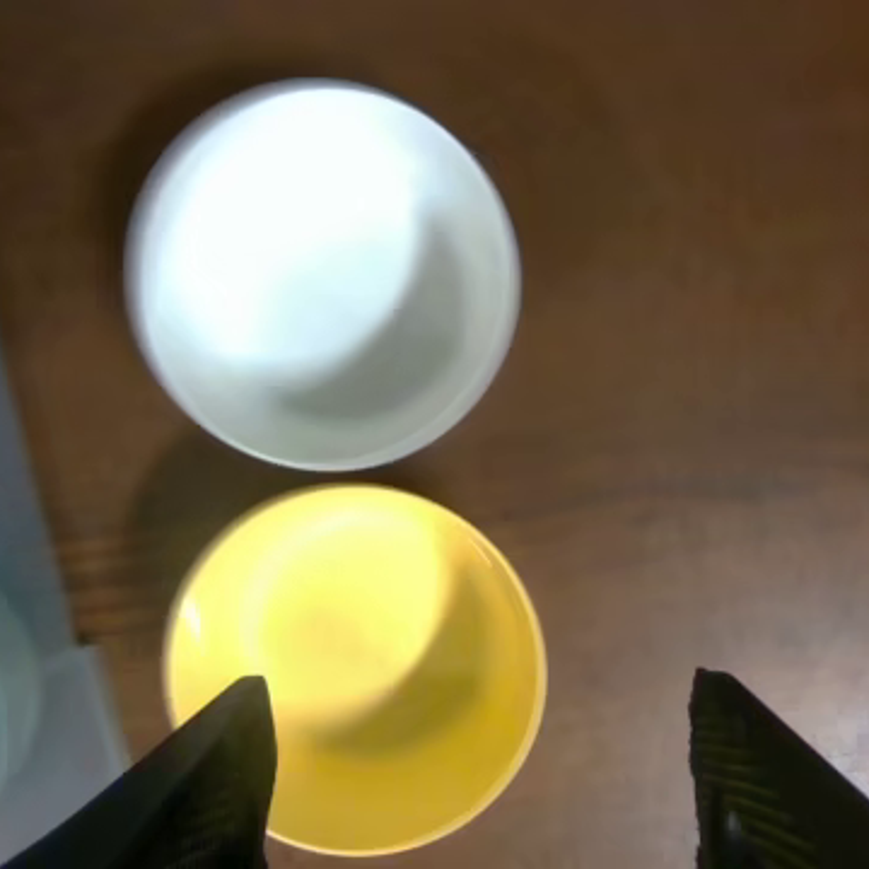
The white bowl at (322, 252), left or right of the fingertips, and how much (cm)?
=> Probably 5.4 cm left.
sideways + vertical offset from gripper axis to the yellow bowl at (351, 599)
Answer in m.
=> It's 0.043 m left and 0.108 m down.
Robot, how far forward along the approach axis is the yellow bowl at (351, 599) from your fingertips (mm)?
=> About 169 mm along the axis.
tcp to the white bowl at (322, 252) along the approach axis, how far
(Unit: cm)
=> Approximately 21.8 cm.
